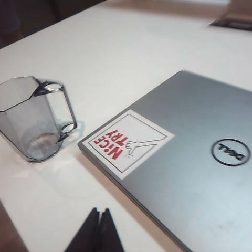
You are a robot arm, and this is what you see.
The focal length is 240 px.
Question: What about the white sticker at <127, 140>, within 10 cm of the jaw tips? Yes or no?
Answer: No

